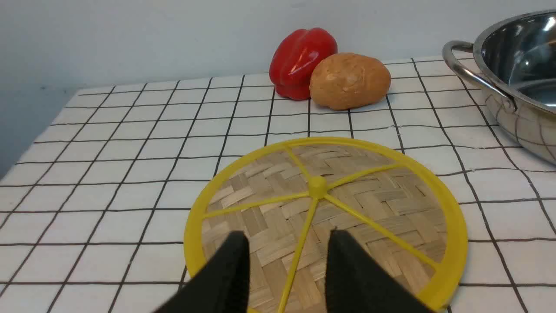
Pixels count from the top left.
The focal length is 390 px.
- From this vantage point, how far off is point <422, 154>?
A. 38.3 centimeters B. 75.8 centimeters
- A.
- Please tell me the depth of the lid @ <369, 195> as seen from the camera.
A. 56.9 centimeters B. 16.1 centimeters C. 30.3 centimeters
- C.
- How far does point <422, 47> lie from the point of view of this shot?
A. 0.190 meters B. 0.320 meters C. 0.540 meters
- C.
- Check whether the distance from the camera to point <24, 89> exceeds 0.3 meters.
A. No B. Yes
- B.
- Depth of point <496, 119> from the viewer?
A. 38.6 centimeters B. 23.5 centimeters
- A.
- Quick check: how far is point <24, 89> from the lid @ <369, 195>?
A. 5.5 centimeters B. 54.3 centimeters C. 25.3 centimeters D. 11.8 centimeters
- B.
